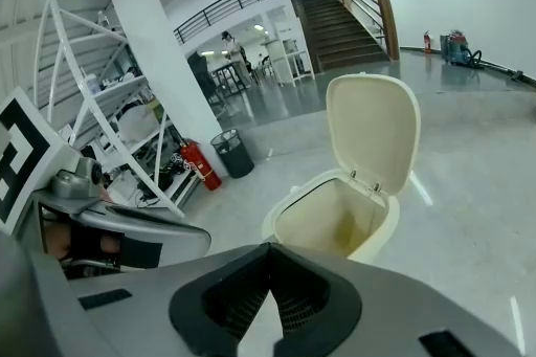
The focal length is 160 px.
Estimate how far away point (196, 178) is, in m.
1.292
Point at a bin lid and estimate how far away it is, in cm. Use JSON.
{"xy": [373, 111], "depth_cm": 23.3}
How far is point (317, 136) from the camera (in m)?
1.147
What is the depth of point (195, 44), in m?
4.966
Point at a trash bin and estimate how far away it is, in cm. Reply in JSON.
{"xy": [228, 147], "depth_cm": 116.3}
